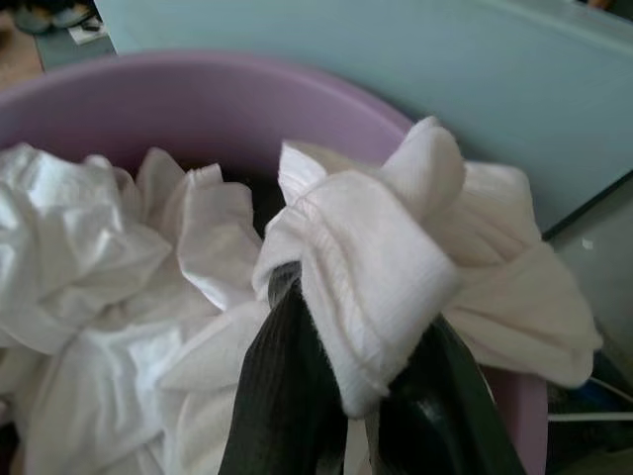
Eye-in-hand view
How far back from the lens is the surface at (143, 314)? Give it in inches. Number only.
8.6
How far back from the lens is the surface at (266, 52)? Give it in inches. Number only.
9.2
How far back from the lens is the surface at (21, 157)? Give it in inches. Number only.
8.2
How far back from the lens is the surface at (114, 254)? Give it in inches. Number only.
8.2
